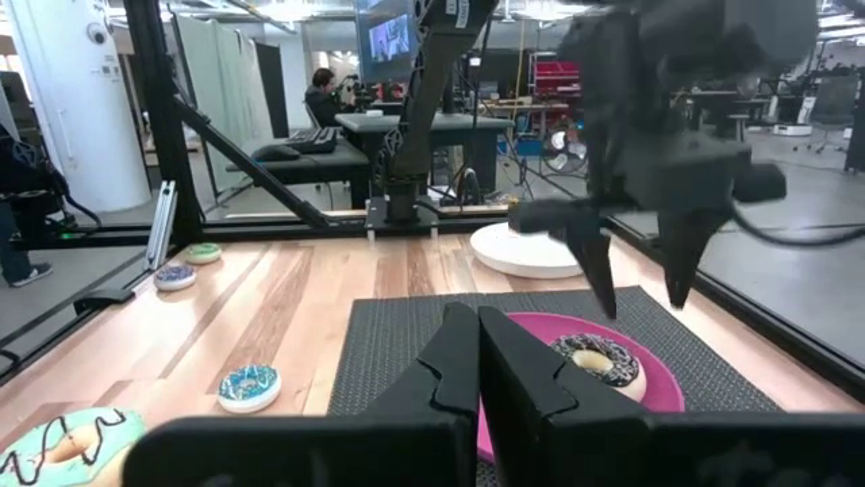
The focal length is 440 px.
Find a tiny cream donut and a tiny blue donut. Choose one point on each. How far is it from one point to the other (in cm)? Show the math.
Tiny cream donut: at (599, 356), depth ~ 35.7 cm
Tiny blue donut: at (250, 386), depth ~ 35.5 cm
Difference across the image ~ 28.3 cm
Depth difference = 35.7 - 35.5 = 0.2 cm
Total distance = sqrt(difference across the image**2 + depth difference**2) = sqrt(28.3**2 + 0.2**2) = 28.3 cm
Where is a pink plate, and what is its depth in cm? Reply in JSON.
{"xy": [548, 325], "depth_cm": 42.5}
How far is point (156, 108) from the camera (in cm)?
66.3
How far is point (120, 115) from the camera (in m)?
2.829
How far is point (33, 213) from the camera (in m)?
0.699
